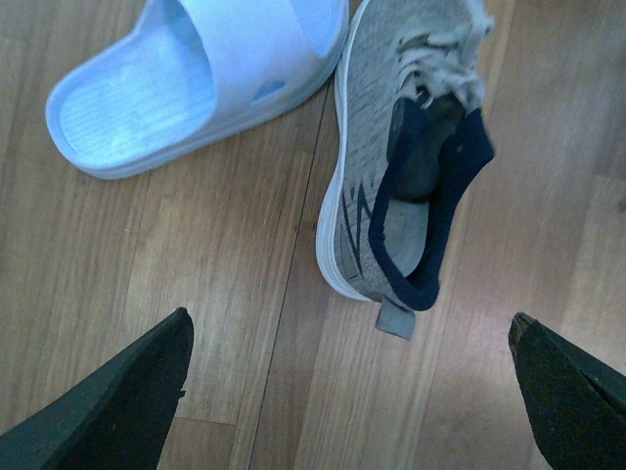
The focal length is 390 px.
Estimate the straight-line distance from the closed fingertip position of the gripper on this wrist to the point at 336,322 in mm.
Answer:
205

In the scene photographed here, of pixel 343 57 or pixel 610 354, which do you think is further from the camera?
pixel 610 354

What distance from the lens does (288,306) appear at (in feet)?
0.97

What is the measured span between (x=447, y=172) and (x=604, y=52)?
222mm

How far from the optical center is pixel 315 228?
0.29 meters

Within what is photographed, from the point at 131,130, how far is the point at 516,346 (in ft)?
0.82

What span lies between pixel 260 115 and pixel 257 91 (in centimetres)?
2.5

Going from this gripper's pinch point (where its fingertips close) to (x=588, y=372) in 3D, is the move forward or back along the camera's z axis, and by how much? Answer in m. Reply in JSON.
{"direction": "back", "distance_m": 0.027}

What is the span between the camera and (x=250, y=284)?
11.42 inches

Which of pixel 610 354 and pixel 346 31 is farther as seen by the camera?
pixel 610 354

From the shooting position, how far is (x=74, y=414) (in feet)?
0.21

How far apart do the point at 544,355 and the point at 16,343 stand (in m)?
0.32

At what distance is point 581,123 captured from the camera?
0.32 m

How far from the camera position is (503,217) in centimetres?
31.6

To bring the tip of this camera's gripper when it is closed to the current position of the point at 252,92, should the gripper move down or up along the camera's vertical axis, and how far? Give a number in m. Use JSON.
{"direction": "up", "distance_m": 0.112}

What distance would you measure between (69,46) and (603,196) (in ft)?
1.41

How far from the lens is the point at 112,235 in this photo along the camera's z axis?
0.28 metres

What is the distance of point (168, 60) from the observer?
0.25 m

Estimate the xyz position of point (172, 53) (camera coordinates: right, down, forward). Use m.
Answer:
(-0.091, -0.121, 0.251)

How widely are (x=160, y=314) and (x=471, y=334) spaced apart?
24.4 centimetres

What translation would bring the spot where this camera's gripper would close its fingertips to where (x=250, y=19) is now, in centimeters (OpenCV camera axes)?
(-4.1, -13.8, 10.3)

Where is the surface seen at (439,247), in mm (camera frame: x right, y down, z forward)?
(74, 4, 228)

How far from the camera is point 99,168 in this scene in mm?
250

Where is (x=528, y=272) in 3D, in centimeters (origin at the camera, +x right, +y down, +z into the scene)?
(17.9, 2.7, 32.2)
